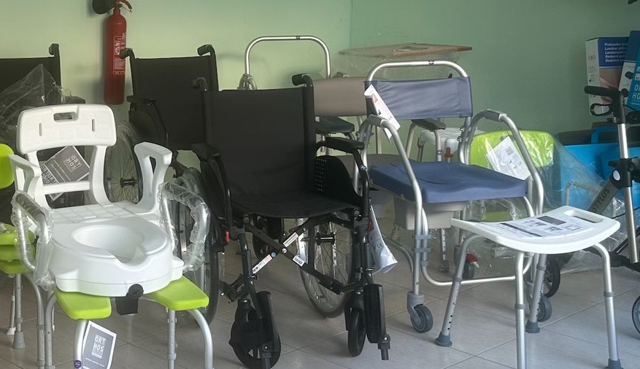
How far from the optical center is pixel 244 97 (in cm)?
428

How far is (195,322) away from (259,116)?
3.16 ft

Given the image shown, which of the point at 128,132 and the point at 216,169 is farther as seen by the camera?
the point at 128,132

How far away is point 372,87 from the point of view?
4495 mm

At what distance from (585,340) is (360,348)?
100cm

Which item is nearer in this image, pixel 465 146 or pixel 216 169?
pixel 216 169

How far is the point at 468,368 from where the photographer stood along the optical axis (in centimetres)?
409

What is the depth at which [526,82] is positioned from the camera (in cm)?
607

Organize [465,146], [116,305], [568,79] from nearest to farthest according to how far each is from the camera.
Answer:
[116,305] < [465,146] < [568,79]

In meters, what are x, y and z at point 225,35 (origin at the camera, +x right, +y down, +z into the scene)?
(-0.59, -0.92, 6.25)

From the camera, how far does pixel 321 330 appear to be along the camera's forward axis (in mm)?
4424

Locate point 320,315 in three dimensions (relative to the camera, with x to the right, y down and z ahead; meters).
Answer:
(0.00, 0.58, 4.60)

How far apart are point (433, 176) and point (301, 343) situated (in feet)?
3.05

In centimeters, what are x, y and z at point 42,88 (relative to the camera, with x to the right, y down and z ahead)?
(-134, -46, 481)

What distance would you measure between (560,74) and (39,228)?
3587 millimetres

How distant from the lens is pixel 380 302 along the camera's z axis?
3.98 m

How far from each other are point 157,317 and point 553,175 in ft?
6.73

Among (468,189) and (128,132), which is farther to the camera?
(128,132)

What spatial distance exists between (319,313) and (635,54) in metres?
2.17

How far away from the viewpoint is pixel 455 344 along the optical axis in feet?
14.2

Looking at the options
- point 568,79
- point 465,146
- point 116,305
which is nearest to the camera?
point 116,305

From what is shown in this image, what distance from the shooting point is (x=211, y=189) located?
3.99 metres

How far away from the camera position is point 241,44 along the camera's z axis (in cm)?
634
